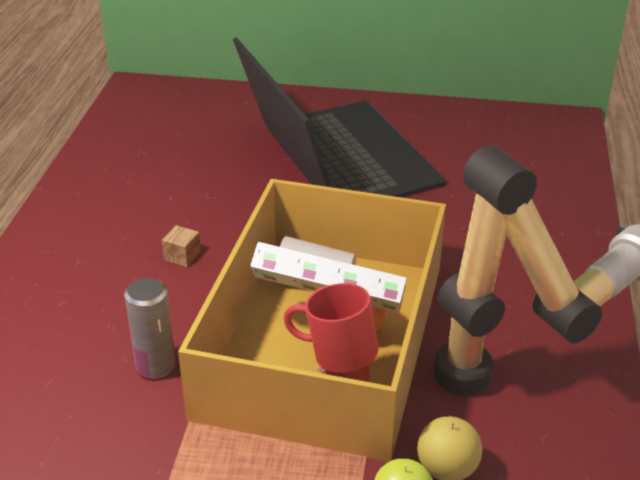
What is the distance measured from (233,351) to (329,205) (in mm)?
268

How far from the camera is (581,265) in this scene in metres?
1.475

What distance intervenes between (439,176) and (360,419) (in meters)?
0.616

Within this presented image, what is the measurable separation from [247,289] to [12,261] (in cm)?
37.7

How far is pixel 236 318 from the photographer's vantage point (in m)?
1.353

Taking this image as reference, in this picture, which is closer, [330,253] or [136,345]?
[136,345]

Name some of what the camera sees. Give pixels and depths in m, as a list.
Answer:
- laptop [341, 140]: 1.738 m
- box [326, 274]: 1.259 m

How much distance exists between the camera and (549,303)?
1177 mm

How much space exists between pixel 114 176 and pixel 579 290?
834mm

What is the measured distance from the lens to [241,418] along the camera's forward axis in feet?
3.916

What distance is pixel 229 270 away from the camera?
1284 mm

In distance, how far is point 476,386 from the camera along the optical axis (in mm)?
1248

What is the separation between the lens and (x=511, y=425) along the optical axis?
1.219 meters

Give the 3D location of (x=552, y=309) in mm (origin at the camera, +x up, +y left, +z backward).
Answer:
(-84, -281, -1182)

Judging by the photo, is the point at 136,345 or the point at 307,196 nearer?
the point at 136,345

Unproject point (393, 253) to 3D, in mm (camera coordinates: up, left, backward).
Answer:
(-20, -110, -1462)

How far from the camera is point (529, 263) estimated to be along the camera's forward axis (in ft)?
3.765

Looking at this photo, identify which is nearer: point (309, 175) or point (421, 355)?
point (421, 355)
